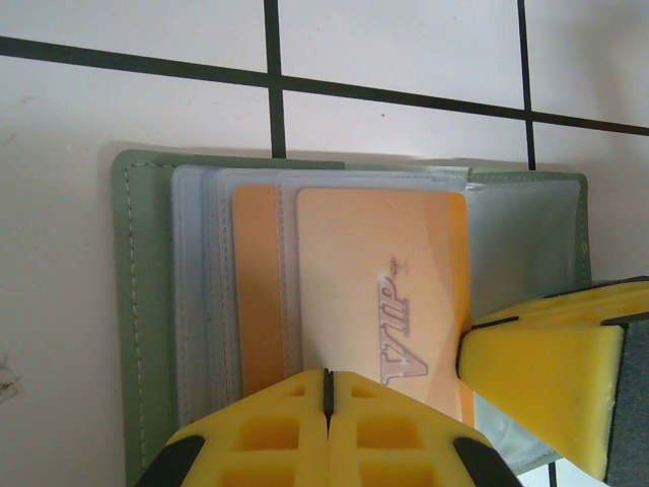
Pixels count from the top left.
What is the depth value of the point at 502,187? About 13.5 cm from the camera.
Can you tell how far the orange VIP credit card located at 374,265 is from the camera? That's 10.5 cm.
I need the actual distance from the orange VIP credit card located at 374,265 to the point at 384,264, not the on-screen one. Around 0.3 cm, point to point.
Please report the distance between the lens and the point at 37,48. The depth is 8.4 cm.
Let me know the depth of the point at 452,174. 12.7 cm or so.
